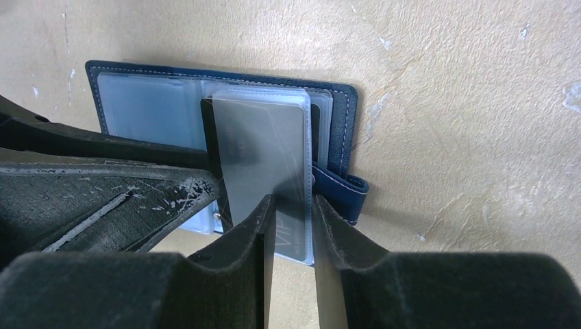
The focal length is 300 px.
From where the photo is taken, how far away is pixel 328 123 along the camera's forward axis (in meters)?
0.136

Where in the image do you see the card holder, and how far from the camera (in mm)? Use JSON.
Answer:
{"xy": [140, 110], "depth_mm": 169}

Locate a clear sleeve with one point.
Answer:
[260,101]

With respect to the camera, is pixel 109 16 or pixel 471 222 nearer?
pixel 471 222

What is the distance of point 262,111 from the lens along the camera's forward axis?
0.132 m

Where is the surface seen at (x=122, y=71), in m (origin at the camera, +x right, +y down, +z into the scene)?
(-0.103, -0.058, 0.175)

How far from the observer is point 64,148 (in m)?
0.135

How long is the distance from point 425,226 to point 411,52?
0.255 ft

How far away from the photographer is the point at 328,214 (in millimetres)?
112

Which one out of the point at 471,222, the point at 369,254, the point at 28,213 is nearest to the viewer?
the point at 369,254

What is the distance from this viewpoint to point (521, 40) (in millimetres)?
101

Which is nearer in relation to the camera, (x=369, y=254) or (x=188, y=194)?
(x=369, y=254)

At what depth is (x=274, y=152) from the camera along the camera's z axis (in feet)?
0.453

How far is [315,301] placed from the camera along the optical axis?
0.612 feet

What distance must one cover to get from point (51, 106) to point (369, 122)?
0.243m

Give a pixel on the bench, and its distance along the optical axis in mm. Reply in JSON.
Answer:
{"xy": [445, 103], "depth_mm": 117}

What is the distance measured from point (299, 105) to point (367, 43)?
37 mm

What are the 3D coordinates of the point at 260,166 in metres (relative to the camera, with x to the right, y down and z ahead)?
(-0.017, -0.002, 0.143)

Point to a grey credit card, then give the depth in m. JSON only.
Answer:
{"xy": [257, 151], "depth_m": 0.141}

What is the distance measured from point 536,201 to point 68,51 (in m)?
0.276

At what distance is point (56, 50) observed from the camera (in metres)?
0.202
